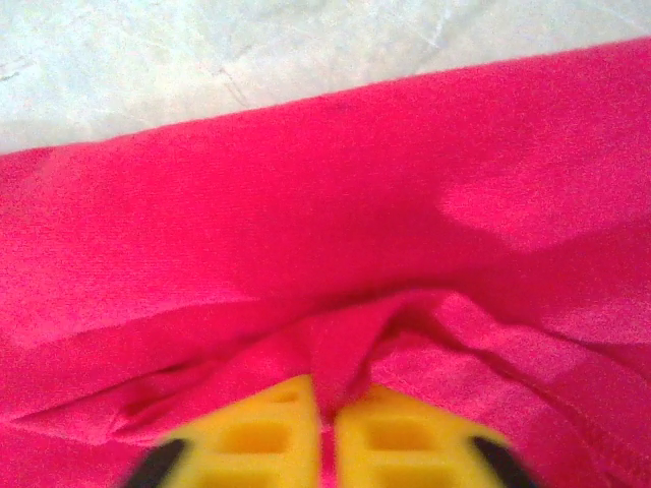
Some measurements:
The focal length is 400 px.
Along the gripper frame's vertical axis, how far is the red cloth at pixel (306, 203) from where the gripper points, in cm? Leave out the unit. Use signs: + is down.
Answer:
-3.8
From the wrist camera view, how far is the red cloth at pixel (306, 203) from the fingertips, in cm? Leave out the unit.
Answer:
4.6
